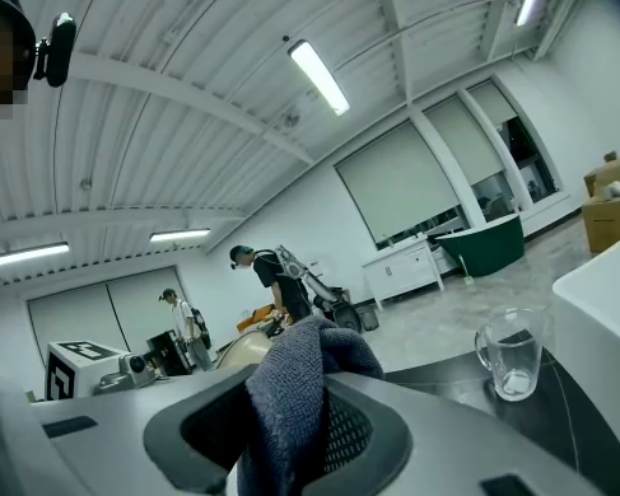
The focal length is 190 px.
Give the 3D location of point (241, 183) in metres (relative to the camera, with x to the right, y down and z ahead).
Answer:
(-1.184, -1.164, 3.216)

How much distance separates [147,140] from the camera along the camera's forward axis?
1.444 metres

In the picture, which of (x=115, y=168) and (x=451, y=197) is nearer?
(x=115, y=168)

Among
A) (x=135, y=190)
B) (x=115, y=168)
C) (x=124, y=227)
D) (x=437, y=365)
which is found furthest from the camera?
(x=124, y=227)

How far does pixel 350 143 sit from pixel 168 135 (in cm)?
286.1

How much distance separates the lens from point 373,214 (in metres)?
3.333

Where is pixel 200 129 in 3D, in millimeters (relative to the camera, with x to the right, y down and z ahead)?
(-1148, -1357, 1765)

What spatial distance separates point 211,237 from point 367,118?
4.240 metres

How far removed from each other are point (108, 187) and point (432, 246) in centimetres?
463.1

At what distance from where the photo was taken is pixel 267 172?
330.4 cm

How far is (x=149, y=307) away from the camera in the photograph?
10.425 feet

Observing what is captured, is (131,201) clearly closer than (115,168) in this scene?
No

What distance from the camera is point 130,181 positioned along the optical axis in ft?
5.631

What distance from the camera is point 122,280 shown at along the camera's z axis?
2891 millimetres

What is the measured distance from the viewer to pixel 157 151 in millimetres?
1654

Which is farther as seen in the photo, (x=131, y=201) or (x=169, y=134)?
(x=131, y=201)

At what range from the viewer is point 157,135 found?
1.482 meters

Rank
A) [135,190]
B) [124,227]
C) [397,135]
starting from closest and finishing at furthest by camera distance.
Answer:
[135,190]
[124,227]
[397,135]

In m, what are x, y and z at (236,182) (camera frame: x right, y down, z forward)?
(-1.235, -1.155, 3.101)

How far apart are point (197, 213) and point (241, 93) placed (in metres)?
2.182

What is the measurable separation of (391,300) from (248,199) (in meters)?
3.317

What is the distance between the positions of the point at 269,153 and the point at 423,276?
9.523 ft

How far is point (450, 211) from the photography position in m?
2.864
